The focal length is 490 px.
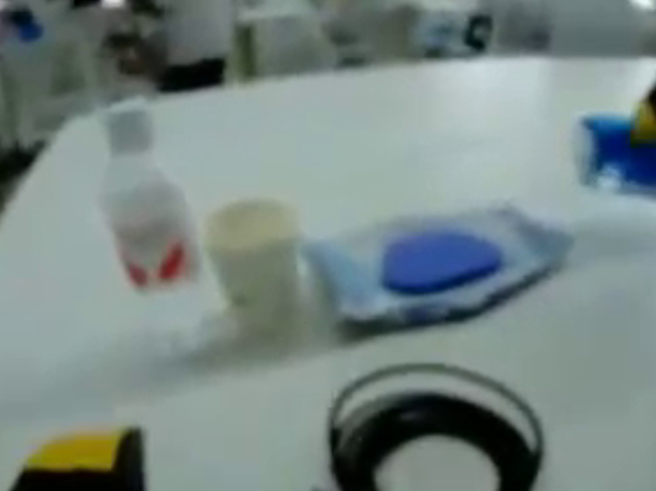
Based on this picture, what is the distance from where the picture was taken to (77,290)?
0.425 meters

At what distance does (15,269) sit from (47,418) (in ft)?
0.804

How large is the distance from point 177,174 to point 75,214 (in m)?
0.153

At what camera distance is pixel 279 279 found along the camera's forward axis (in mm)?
338

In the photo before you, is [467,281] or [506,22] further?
[506,22]

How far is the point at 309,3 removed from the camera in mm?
3457

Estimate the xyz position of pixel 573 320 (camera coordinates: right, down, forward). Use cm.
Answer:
(18.3, 5.9, 33.6)

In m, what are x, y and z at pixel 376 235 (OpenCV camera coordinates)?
(0.044, -0.009, 0.442)

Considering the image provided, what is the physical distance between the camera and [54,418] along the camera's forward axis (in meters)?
0.293

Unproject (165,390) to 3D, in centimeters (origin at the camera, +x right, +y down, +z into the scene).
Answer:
(-11.4, 9.7, 31.5)

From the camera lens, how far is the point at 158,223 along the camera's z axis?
11.66 inches

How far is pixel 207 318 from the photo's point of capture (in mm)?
381

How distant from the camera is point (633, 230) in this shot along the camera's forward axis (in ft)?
1.443

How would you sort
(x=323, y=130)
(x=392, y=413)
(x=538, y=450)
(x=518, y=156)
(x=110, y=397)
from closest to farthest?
(x=538, y=450)
(x=392, y=413)
(x=110, y=397)
(x=518, y=156)
(x=323, y=130)

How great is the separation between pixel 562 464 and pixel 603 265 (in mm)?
225

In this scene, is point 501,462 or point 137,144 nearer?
point 501,462

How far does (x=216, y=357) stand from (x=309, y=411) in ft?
0.281

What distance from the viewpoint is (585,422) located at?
0.834 feet

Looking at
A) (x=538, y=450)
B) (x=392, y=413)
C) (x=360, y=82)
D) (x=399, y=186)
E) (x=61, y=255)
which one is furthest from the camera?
(x=360, y=82)

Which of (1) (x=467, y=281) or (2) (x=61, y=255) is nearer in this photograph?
(1) (x=467, y=281)

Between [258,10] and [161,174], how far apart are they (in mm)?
3361

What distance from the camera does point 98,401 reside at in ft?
1.007

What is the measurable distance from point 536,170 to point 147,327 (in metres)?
0.491
